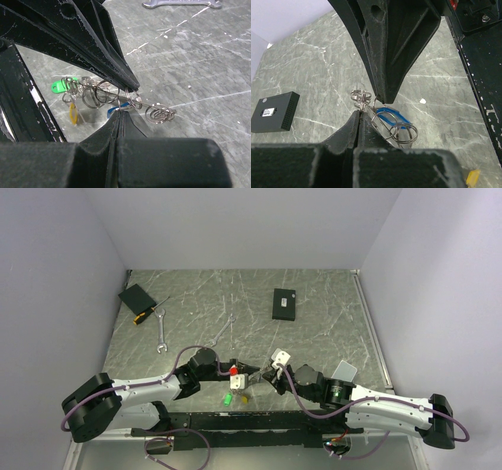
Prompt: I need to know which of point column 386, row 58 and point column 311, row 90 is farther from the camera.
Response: Point column 311, row 90 is further away.

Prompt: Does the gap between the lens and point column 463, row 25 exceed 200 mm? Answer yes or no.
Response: yes

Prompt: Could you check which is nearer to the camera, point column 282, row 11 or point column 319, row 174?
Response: Point column 319, row 174 is nearer the lens.

